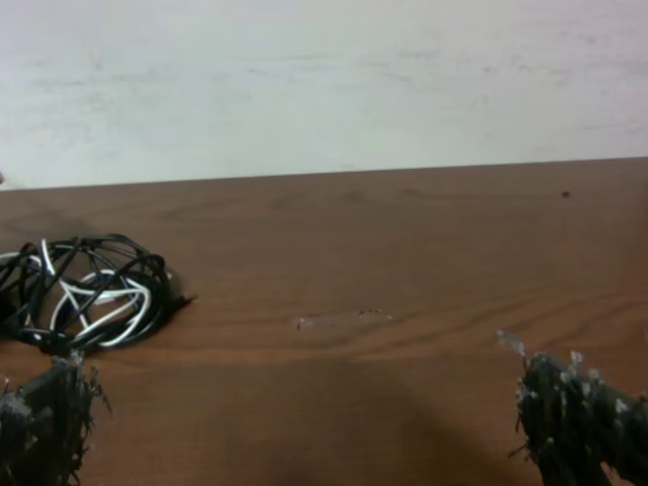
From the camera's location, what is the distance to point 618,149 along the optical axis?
65.2cm

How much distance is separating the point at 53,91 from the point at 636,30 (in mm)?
737

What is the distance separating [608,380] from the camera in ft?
1.026

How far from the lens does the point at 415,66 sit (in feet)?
1.849

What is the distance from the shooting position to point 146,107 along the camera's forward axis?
0.552 m

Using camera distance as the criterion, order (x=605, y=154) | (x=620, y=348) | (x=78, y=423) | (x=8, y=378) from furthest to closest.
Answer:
(x=605, y=154) > (x=620, y=348) > (x=8, y=378) > (x=78, y=423)

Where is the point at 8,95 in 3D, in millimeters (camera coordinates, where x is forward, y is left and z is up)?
(524, 401, 188)

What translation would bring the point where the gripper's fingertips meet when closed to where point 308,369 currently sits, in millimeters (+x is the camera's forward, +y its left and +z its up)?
(223, 5, -57)

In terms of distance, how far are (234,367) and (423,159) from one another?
0.429 metres

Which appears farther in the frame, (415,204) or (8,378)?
(415,204)

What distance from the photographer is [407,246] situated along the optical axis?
18.05 inches

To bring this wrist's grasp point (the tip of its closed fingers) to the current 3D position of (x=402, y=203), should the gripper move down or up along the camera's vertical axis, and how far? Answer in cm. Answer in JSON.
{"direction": "up", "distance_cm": 8.3}

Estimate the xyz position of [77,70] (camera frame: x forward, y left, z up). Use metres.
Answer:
(0.520, 0.306, 0.214)

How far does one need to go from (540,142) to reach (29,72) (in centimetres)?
68.4

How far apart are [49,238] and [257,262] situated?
0.248m

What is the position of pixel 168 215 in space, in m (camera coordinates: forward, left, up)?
(0.519, 0.189, 0.034)

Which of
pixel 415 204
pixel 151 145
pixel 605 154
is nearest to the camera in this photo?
pixel 415 204

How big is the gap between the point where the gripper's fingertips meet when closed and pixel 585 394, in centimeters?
5.5

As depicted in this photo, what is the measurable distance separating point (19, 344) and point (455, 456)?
0.331 metres

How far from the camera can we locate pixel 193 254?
0.446 metres

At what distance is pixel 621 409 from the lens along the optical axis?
2.74 inches

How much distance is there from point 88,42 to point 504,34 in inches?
20.07

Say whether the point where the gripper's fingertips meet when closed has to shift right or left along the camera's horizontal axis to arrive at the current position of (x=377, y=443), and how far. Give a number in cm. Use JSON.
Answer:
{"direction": "right", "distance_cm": 3.9}

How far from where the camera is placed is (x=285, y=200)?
0.550 metres

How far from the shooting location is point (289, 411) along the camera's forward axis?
0.941ft

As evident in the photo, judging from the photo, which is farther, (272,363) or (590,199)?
(590,199)
